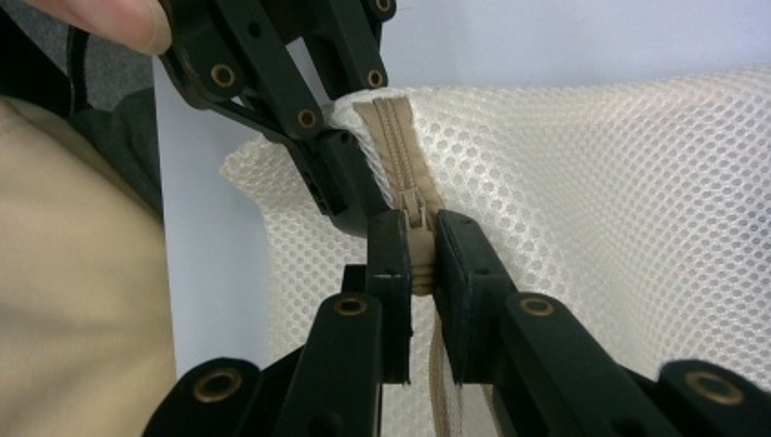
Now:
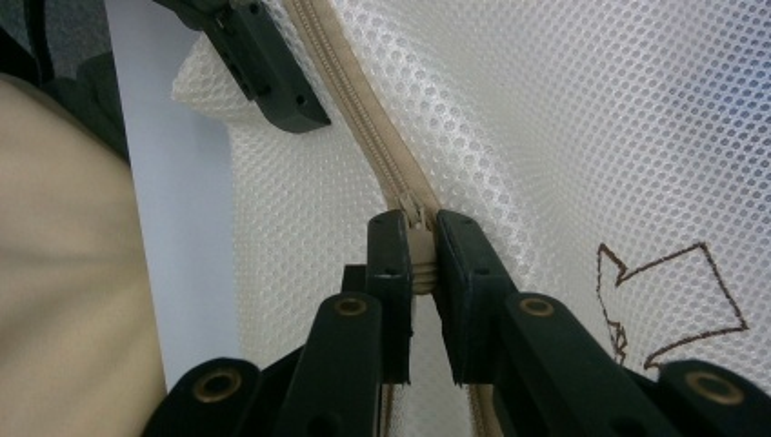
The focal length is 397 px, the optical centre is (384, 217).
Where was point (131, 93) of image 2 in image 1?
[173, 160]
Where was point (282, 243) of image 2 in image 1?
hidden
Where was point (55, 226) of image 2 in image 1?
[79, 288]
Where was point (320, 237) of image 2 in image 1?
hidden
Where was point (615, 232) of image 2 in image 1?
hidden
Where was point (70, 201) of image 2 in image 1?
[96, 259]
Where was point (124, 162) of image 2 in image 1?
[156, 219]
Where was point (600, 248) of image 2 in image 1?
hidden
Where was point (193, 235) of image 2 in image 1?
[227, 322]
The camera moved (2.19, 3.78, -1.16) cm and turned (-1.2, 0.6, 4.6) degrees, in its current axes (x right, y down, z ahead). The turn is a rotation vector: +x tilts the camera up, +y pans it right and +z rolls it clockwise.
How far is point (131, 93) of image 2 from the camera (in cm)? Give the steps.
Same point in image 1: (173, 160)
Lens distortion: small
With the camera's turn undone = (173, 160) rotated by (1.2, -0.6, -4.6) degrees = (163, 169)
Parallax in y = 169 - 93 = 76 px
Pixels from centre = 169 - 217 = -48 px
Depth = (focal length * move down - pixels from centre * move ahead) / parallax = (397 * 3.78 - (-48) * (-1.16)) / 76 = (1500.66 - 55.68) / 76 = 1444.98 / 76 = 19.0 cm
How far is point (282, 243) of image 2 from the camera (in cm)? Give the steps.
Same point in image 1: hidden, so can't triangulate
Depth by eye: about 15.4 cm
